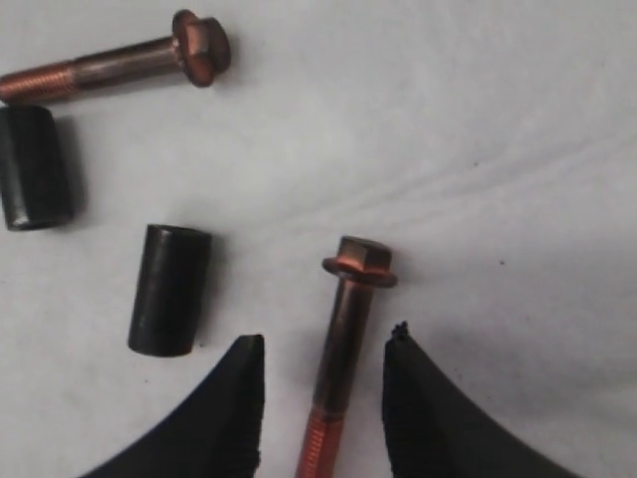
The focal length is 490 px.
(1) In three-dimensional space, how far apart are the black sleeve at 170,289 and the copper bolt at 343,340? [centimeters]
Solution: 4.8 centimeters
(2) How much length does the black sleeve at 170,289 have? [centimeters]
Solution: 3.5 centimeters
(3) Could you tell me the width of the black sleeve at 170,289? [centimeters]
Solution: 1.8 centimeters
